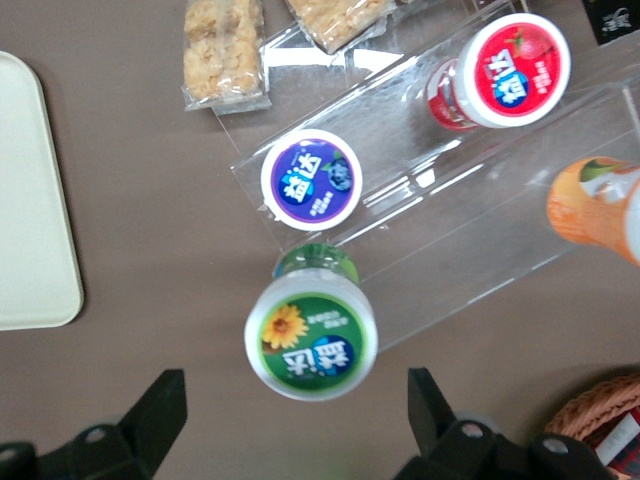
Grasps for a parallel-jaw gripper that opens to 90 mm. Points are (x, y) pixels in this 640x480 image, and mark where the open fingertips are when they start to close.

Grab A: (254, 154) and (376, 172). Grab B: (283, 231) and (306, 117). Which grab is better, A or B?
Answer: A

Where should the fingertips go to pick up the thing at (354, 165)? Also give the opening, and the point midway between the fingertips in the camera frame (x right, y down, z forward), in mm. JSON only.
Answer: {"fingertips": [[245, 172], [382, 183]], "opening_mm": 84, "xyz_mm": [-7, -38, 235]}

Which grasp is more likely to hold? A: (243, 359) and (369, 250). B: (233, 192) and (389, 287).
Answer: A

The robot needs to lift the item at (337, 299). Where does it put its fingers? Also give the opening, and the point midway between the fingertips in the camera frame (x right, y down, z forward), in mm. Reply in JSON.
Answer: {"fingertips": [[233, 306], [391, 322]], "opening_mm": 77, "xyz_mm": [-6, 36, 187]}

